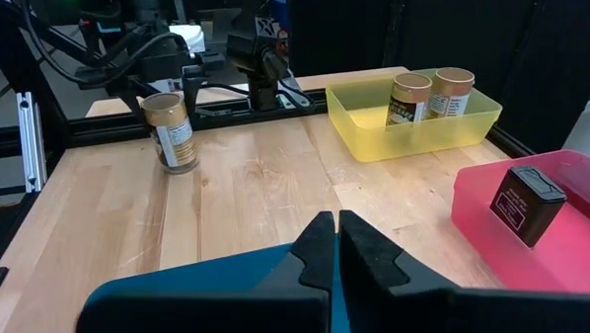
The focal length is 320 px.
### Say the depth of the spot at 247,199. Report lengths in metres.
~0.454 metres

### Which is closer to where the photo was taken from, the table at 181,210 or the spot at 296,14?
the table at 181,210

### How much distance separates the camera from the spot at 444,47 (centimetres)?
~126.8 centimetres

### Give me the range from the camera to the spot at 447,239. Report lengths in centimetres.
~38.5 centimetres

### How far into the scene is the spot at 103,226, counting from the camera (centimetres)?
~42.0 centimetres

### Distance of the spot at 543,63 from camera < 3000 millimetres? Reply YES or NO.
YES

